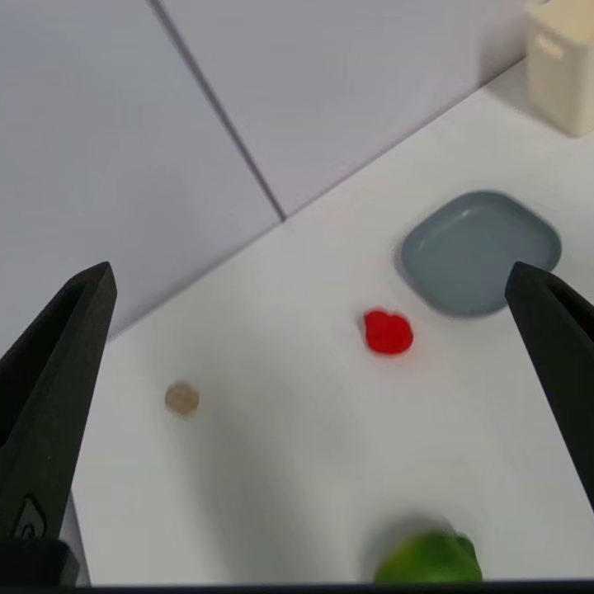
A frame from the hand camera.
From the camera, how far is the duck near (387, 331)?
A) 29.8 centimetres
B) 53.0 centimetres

B) 53.0 centimetres

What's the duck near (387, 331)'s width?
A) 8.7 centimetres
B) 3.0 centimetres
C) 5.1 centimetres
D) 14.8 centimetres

C) 5.1 centimetres

